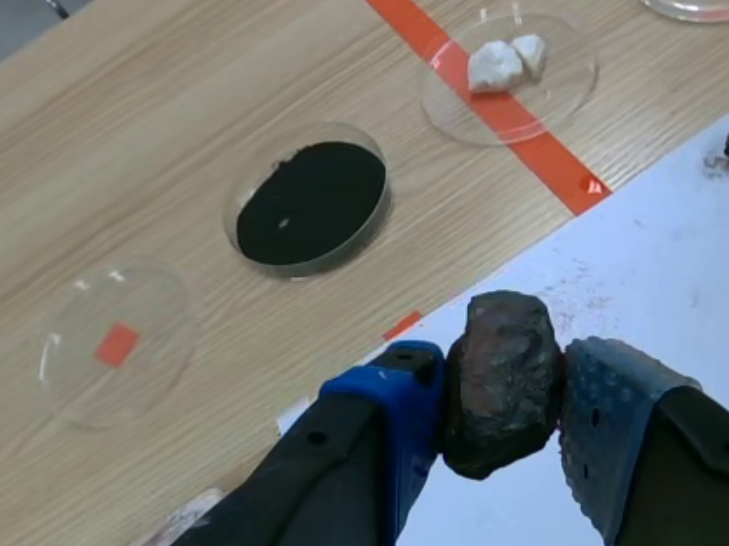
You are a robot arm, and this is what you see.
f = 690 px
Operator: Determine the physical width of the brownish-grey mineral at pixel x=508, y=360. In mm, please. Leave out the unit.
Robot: 22
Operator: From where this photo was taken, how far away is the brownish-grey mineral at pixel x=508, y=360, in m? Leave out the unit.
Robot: 0.123
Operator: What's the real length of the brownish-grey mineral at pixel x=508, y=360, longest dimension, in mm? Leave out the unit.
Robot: 33
